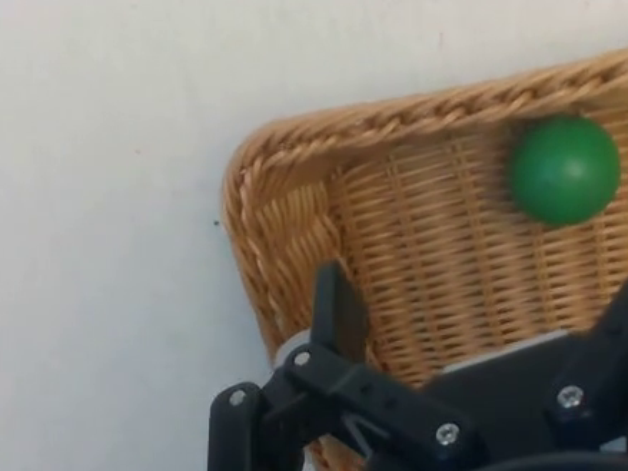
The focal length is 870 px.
Measure the oblong wicker basket near column 395, row 214 to the small green ball near column 564, row 169, straight line. Answer: 7.8 cm
would the small green ball be more than 10 cm across
Yes or no? Answer: No
Range to the small green ball? Answer: 33.7 cm
